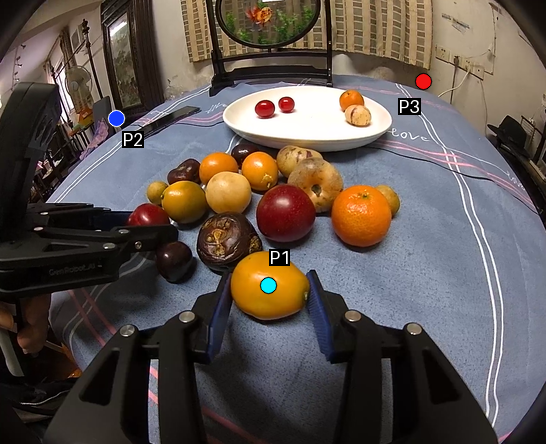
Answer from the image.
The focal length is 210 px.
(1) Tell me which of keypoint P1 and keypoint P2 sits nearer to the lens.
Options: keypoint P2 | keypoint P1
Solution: keypoint P1
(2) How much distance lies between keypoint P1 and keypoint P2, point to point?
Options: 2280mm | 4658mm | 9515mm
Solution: 2280mm
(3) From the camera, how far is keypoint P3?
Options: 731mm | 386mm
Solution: 731mm
